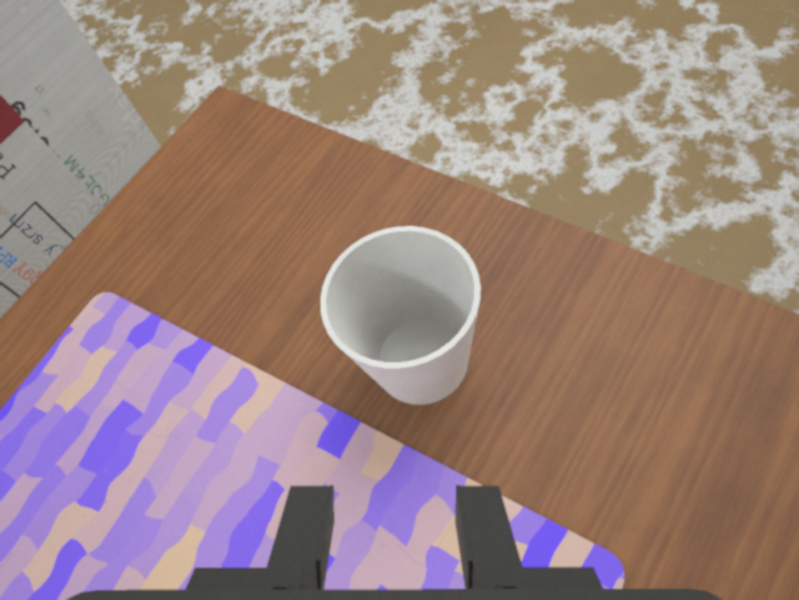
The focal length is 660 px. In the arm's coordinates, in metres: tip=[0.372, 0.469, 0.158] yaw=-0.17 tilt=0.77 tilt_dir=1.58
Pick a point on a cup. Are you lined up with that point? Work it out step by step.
Cup: at (405, 310)
Spot straight below the gripper: (467, 596)
Error right in the picture ≈ -0.031 m
Error up in the picture ≈ 0.168 m
Picture right, in the arm's axes = (cos(yaw), sin(yaw)) = (cos(-0.17), sin(-0.17)) = (0.986, -0.169)
Picture up, in the arm's axes = (-sin(yaw), cos(yaw)) = (0.169, 0.986)
Move = error right × picture right + error up × picture up = -0.031 × (0.986, -0.169) + 0.168 × (0.169, 0.986) = (-0.002, 0.171) m
Target = tip + move = (0.372, 0.469) + (-0.002, 0.171) = (0.370, 0.640) m
Length of the move = √((-0.002)² + 0.171²) = 0.171 m
Lined up (within 0.02 m)? 0.171 ≥ 0.02, so no
